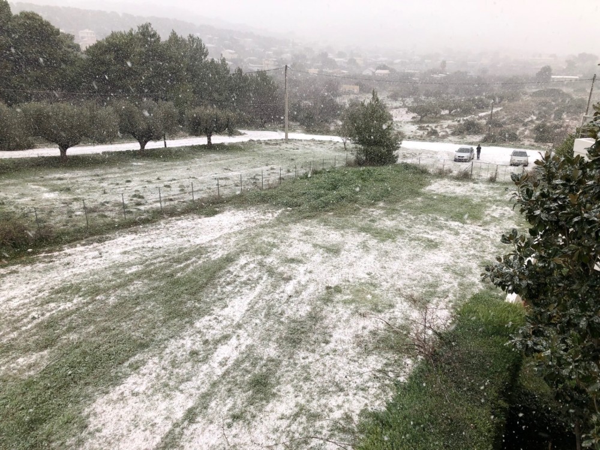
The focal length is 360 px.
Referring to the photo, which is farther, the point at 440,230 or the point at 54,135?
the point at 54,135

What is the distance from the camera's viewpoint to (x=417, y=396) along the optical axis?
681cm

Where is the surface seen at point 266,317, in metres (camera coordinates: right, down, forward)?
(-0.90, 2.48, 9.63)

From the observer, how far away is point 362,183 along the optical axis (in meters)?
22.0

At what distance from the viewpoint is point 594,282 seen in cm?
363

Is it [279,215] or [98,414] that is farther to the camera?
[279,215]

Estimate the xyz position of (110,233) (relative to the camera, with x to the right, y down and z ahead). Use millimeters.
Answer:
(-7788, 357, 14695)

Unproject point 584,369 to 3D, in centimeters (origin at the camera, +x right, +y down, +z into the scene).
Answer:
(290, 147, 364)

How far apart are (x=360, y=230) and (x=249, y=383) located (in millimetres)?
9590

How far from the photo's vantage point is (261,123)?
197ft

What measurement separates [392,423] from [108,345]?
640 centimetres

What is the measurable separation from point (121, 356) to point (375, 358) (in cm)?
567

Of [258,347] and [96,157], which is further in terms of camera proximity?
[96,157]

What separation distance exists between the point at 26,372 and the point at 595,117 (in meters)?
10.5

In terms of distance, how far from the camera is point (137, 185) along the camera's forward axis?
21703mm

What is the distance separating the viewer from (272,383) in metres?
7.32

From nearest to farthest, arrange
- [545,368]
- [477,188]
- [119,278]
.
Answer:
1. [545,368]
2. [119,278]
3. [477,188]

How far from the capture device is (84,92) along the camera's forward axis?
42.2 metres

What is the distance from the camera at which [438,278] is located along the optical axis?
11758 mm

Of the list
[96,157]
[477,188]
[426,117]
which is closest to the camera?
[477,188]

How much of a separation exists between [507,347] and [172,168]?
24681 mm

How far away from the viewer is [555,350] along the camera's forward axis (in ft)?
12.8

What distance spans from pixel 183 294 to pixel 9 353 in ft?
13.3
